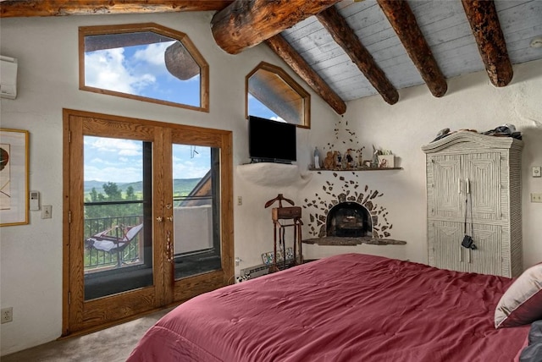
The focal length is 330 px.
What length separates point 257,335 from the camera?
1324 millimetres

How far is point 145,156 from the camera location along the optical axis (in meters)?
3.35

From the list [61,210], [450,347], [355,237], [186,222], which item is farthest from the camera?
[355,237]

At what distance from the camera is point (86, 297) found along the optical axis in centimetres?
294

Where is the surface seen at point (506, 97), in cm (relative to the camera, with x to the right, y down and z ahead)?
(279, -99, 384)

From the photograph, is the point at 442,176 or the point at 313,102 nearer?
the point at 442,176

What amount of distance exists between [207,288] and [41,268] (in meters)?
1.68

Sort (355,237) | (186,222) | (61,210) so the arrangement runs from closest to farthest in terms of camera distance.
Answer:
(61,210), (186,222), (355,237)

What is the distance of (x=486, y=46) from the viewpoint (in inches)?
133

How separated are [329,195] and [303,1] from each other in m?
2.80

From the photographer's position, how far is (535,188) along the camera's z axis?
3.65 meters

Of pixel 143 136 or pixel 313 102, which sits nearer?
pixel 143 136

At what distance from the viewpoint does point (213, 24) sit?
3.80 meters

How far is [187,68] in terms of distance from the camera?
12.3 feet

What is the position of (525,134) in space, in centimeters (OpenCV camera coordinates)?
(291, -53, 372)

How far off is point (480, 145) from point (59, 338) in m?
4.46

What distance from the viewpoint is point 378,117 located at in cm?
493

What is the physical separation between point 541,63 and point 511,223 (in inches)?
72.3

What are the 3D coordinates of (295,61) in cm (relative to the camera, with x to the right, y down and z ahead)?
(34, -168, 455)

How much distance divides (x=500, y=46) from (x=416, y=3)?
101cm

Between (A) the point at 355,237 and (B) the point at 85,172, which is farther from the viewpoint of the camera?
(A) the point at 355,237

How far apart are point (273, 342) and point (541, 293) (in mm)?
1022

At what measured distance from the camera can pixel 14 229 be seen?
256cm
